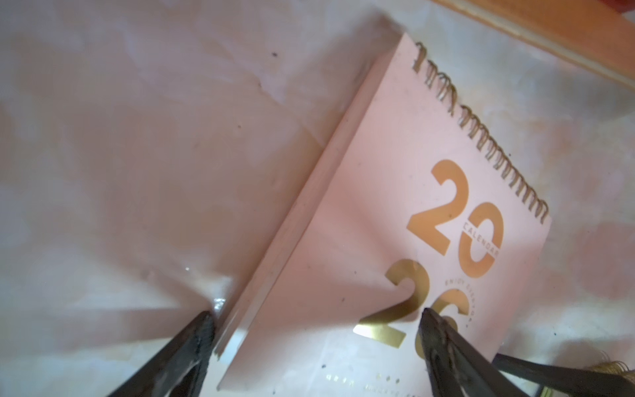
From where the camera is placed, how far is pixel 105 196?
76 mm

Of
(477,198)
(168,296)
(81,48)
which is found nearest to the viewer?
(81,48)

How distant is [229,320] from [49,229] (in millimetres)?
69

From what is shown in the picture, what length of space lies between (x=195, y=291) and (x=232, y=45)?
0.090 meters

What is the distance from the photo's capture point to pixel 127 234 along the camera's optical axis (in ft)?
0.266

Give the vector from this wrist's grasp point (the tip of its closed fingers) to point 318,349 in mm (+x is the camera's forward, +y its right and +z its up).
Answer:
(5, 2, -15)

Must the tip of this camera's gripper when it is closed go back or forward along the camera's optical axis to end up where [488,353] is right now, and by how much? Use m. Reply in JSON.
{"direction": "forward", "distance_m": 0.052}

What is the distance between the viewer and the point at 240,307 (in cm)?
9.6

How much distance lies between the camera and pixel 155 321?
3.57 inches

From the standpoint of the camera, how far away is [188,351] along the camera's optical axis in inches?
3.01

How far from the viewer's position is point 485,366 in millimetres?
64

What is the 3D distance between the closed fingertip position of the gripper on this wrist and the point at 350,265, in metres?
0.027

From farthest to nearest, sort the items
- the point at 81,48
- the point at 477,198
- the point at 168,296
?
the point at 477,198 > the point at 168,296 > the point at 81,48

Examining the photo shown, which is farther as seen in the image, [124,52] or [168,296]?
[168,296]

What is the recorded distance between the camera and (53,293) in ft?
0.256

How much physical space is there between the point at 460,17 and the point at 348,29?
0.184 ft

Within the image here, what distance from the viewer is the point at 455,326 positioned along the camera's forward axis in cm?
12.8

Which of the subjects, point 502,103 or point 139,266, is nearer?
point 139,266

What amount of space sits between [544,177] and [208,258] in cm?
20.3

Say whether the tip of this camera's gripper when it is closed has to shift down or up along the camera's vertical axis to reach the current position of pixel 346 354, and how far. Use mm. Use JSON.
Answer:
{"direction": "down", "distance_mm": 21}

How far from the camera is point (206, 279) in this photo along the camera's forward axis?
0.306 feet

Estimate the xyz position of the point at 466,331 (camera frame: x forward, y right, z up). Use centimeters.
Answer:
(13.3, 9.2, -7.7)

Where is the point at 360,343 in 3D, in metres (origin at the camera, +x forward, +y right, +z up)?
(0.107, 0.023, -0.067)

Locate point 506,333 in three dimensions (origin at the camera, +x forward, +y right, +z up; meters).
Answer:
(0.175, 0.152, -0.103)

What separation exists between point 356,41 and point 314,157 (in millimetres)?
46

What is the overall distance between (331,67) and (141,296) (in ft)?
0.371

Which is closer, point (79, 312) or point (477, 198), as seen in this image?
point (79, 312)
